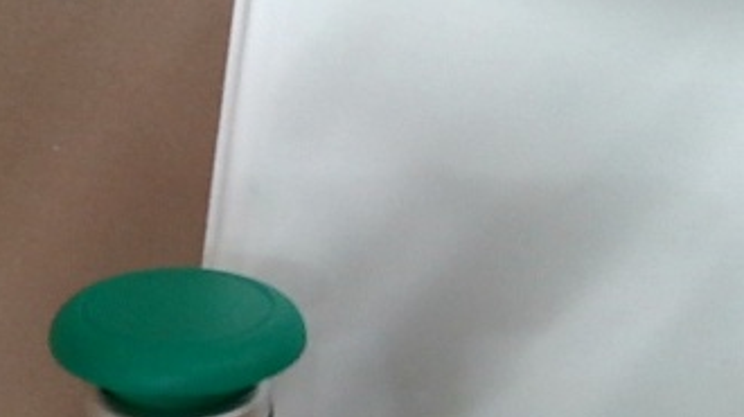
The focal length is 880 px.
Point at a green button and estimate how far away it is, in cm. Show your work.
Position in the image: (174, 341)
Edge pixels: (50, 343), (303, 343)
Span in pixels = 303 - 50 = 253 px
Real span ≈ 3.7 cm
Depth = focal length * real span / span in pixels = 880 * 3.7 / 253 = 12.9 cm
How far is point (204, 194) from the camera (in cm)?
25.6
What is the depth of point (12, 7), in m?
0.241
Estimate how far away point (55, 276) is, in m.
0.267
